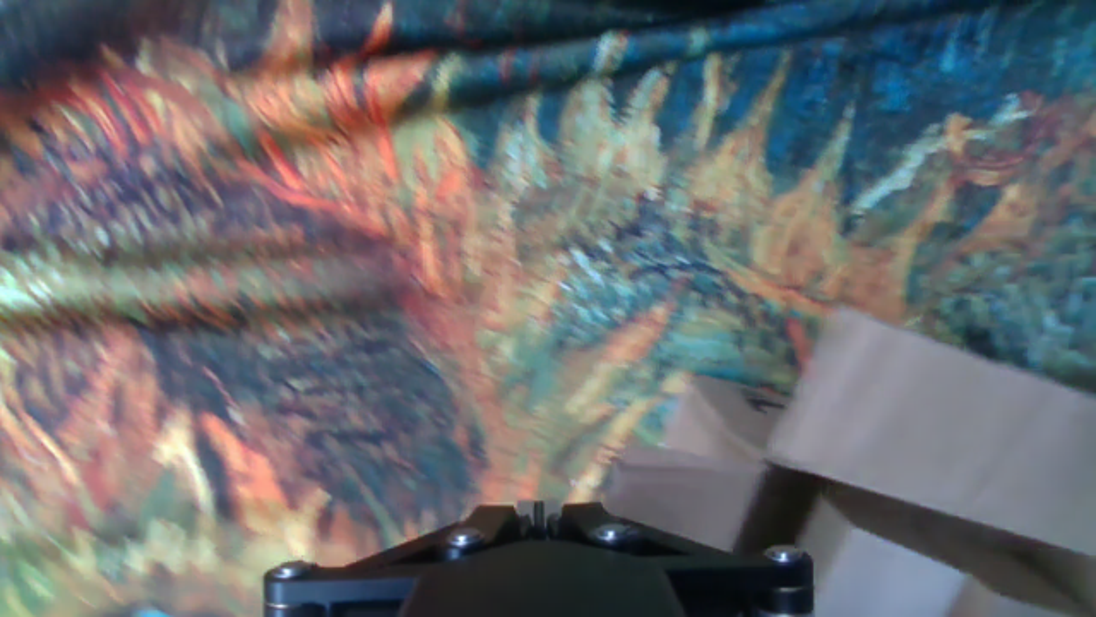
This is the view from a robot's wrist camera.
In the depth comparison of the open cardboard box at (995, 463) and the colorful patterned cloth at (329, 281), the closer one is the open cardboard box.
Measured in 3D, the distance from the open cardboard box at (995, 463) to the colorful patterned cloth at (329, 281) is 289 millimetres.
